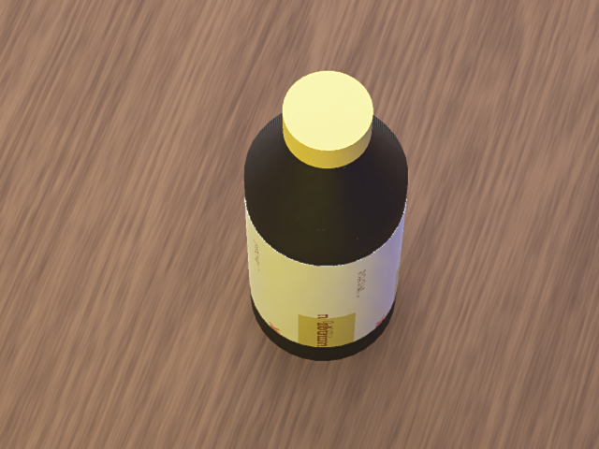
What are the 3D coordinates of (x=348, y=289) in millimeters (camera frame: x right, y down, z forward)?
(18, 24, 743)

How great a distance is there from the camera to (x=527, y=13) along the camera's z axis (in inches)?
34.32

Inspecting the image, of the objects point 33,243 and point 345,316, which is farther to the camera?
point 33,243

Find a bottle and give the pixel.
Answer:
(325, 220)

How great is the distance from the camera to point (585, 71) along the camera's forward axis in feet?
2.820

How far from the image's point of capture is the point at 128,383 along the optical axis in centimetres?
80.0

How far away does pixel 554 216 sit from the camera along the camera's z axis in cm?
83.1

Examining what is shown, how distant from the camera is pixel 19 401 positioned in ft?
2.614

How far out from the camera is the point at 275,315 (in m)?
0.779

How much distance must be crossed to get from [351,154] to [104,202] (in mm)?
183

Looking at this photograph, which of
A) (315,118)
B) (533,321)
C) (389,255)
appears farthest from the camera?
(533,321)

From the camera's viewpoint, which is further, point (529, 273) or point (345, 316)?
point (529, 273)

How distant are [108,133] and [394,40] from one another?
0.128 metres

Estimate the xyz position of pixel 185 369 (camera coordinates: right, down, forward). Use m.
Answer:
(-0.045, 0.057, 0.802)

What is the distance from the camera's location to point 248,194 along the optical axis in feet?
2.347

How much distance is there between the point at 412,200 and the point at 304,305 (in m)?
0.099

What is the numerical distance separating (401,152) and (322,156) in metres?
0.053

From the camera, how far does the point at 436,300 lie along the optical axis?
2.673 feet
